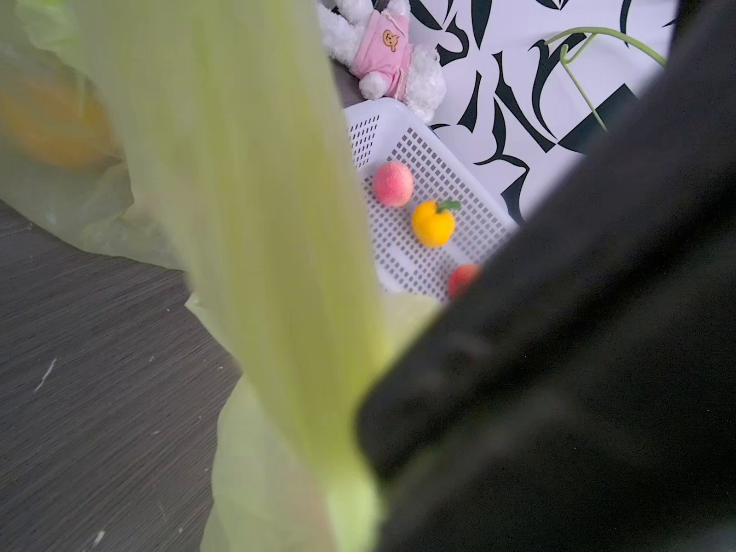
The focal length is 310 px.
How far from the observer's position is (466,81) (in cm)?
64.9

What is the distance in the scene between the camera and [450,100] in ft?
2.261

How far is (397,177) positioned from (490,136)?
1.160ft

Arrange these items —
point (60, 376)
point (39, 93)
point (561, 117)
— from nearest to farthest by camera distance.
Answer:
point (39, 93) < point (60, 376) < point (561, 117)

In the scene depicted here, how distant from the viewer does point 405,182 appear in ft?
1.494

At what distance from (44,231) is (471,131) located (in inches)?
27.73

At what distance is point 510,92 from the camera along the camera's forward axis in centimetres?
59.7

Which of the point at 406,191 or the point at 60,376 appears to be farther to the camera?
the point at 406,191

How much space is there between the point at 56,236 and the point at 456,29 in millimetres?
714

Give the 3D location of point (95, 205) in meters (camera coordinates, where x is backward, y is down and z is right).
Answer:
(-0.282, -0.055, -0.221)

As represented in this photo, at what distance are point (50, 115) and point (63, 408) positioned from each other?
19.8cm

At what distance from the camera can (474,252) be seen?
1.652ft

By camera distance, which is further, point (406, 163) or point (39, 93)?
point (406, 163)

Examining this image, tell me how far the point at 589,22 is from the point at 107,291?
0.750 meters

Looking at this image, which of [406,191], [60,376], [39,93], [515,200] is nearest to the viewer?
[39,93]

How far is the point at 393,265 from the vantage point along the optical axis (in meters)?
0.444

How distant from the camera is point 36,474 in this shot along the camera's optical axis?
0.241 m

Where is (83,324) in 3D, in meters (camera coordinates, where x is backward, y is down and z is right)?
(-0.283, 0.036, -0.228)

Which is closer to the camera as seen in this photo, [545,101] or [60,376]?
[60,376]

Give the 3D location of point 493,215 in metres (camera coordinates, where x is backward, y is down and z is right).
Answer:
(-0.462, -0.089, 0.199)

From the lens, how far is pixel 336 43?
0.554 metres

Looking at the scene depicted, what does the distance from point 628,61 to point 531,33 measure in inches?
6.89

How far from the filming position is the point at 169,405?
284mm
